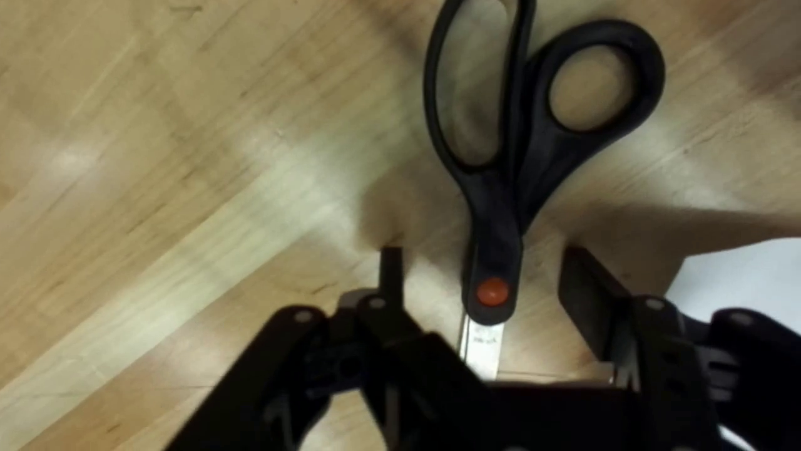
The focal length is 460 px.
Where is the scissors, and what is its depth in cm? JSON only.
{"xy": [497, 218], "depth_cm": 15.4}
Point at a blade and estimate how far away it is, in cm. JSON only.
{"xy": [484, 351], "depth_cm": 17.7}
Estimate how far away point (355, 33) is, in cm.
15.0
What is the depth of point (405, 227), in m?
0.17
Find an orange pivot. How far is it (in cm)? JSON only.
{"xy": [492, 292], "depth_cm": 16.1}
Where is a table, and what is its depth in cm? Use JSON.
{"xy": [187, 206], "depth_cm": 17.7}
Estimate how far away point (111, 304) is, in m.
0.20
